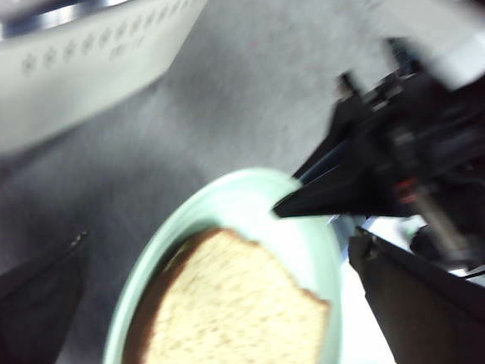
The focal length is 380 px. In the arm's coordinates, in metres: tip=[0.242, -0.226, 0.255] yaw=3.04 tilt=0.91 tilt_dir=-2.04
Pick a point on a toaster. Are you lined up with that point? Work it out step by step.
Toaster: pixel (60, 80)
Where the gripper would land if lowered vertically: (172, 271)
Error right in the picture ≈ -0.072 m
Error up in the picture ≈ 0.139 m
Picture right, in the arm's axes = (cos(yaw), sin(yaw)) = (cos(3.04), sin(3.04)) = (-0.995, 0.101)
Picture up, in the arm's axes = (-sin(yaw), cos(yaw)) = (-0.101, -0.995)
Move = error right × picture right + error up × picture up = -0.072 × (-0.995, 0.101) + 0.139 × (-0.101, -0.995) = (0.058, -0.146) m
Goal = tip + move = (0.242, -0.226) + (0.058, -0.146) = (0.300, -0.372) m
Distance to move = √(0.058² + (-0.146)²) = 0.157 m
Lined up (within 0.02 m)? 0.157 ≥ 0.02, so no
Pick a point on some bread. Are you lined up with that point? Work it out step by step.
Bread: pixel (234, 314)
Where the gripper would land if lowered vertically: (172, 271)
Error right in the picture ≈ 0.035 m
Error up in the picture ≈ -0.017 m
Picture right, in the arm's axes = (cos(yaw), sin(yaw)) = (cos(3.04), sin(3.04)) = (-0.995, 0.101)
Picture up, in the arm's axes = (-sin(yaw), cos(yaw)) = (-0.101, -0.995)
Move = error right × picture right + error up × picture up = 0.035 × (-0.995, 0.101) + (-0.017) × (-0.101, -0.995) = (-0.033, 0.020) m
Goal = tip + move = (0.242, -0.226) + (-0.033, 0.020) = (0.209, -0.206) m
Distance to move = √((-0.033)² + 0.020²) = 0.039 m
Lined up (within 0.02 m)? 0.039 ≥ 0.02, so no
